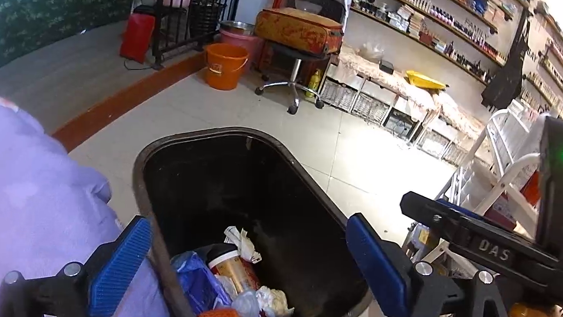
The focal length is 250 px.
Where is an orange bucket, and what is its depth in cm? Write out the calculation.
Pixel: (226, 67)
Opposite edges: (205, 62), (244, 70)
Size in the image = √((244 − 205)² + (70 − 62)²) = 40 px
Real size ≈ 27.2 cm
Distance = focal length × real size / size in the image = 250 × 27.2 / 40 = 170.0 cm
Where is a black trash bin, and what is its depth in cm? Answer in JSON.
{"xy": [249, 183], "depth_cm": 40.8}
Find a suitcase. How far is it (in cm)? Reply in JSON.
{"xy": [298, 32], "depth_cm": 136.3}
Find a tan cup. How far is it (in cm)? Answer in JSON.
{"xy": [232, 267], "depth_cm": 42.2}
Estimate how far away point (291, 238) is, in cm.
35.4
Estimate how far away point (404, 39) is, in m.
1.601
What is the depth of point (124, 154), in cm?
107.9
